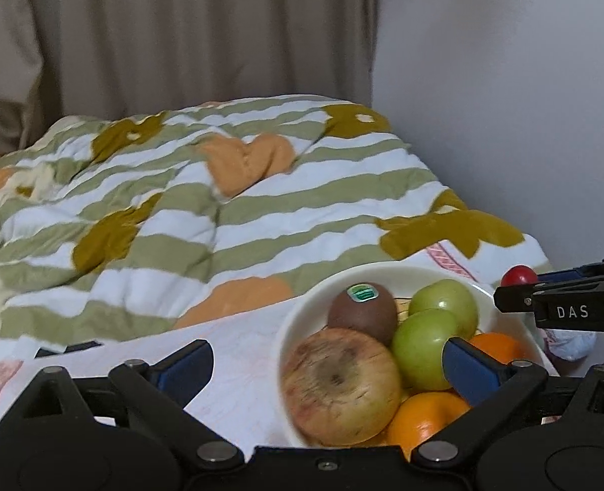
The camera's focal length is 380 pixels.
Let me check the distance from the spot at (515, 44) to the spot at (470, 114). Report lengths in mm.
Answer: Straight line: 235 millimeters.
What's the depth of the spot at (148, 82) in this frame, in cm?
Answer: It's 113.8 centimeters away.
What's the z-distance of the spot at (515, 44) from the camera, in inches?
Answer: About 24.4 inches.
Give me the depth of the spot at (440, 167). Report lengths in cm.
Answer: 100.6 centimeters from the camera.
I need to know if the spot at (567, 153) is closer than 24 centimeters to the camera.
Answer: No.
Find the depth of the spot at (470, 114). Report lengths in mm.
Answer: About 828 millimeters from the camera.
